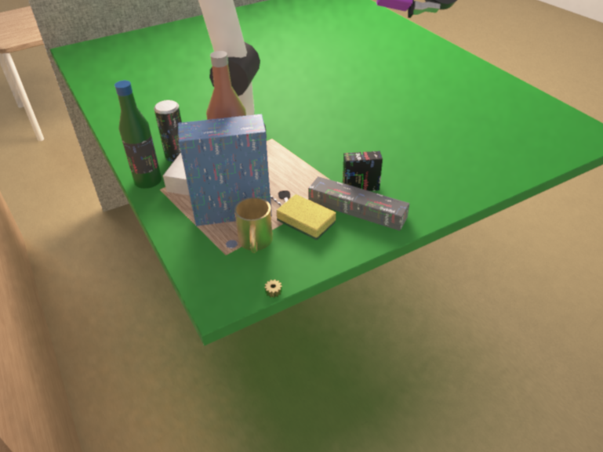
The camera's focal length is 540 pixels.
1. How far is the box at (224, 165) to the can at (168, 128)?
25.4 cm
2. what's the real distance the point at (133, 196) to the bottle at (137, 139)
13.0 cm
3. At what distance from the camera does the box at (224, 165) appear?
99.0 cm
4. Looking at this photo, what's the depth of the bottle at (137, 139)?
108.7 cm
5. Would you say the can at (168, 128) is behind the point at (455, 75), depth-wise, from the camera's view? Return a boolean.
False
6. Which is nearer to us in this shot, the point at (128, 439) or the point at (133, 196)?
The point at (133, 196)
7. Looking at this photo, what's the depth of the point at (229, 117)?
99.4 cm
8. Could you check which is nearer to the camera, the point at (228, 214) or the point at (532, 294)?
The point at (228, 214)
